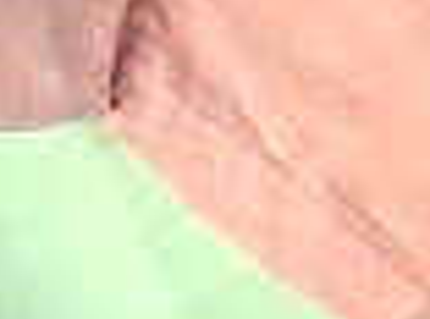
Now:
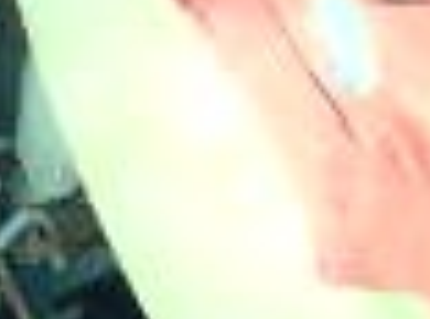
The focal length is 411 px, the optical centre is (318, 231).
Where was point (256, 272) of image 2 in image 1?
out of view
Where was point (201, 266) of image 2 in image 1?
out of view
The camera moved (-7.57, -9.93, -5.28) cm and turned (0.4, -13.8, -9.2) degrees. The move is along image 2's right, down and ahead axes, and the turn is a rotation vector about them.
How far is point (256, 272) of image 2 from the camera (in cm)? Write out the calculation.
Match in image 1: out of view, so can't triangulate
Depth: about 23.8 cm
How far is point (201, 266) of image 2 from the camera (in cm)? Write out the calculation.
Match in image 1: out of view, so can't triangulate
Depth: about 27.9 cm
